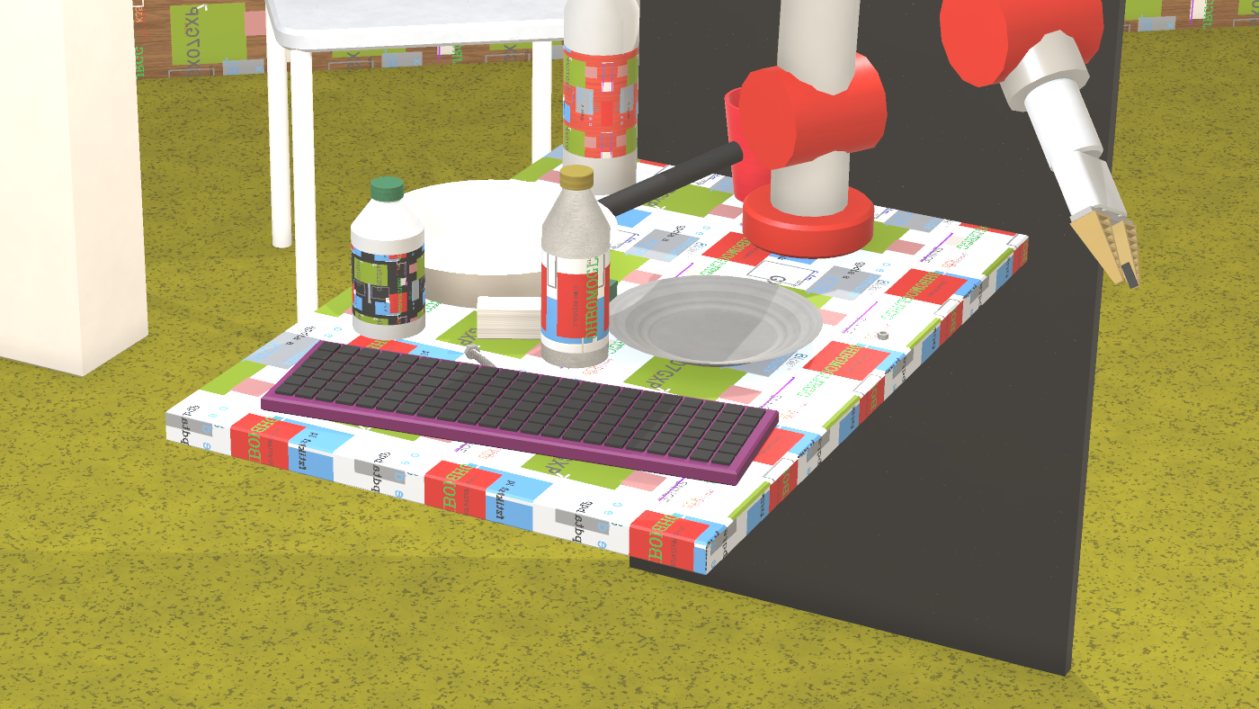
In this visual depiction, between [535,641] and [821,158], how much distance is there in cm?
80.8

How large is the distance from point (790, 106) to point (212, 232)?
1.843 meters

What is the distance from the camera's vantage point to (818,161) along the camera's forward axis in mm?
3228

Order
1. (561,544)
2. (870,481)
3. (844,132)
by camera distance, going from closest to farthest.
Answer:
(844,132) < (870,481) < (561,544)

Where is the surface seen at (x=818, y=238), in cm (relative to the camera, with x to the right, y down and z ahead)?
(18.4, -11.2, 323.3)

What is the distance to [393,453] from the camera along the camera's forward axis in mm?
2841

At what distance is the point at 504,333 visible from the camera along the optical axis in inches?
120.33

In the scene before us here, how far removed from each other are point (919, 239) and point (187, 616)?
1.036 meters

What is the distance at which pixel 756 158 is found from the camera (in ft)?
10.664

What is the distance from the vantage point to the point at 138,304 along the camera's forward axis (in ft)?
14.689

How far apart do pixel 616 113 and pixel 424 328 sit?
395 mm

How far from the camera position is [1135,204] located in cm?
501.7

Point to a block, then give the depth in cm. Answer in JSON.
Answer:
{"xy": [509, 318], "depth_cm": 305.0}

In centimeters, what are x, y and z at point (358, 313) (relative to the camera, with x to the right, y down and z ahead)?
(-24.9, -3.8, 305.7)

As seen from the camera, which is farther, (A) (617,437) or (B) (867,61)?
(B) (867,61)

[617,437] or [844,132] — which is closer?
[617,437]

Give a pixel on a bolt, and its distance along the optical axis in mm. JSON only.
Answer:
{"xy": [477, 355], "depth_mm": 3005}

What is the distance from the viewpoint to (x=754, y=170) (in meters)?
3.350

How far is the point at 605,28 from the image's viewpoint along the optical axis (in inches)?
130.46
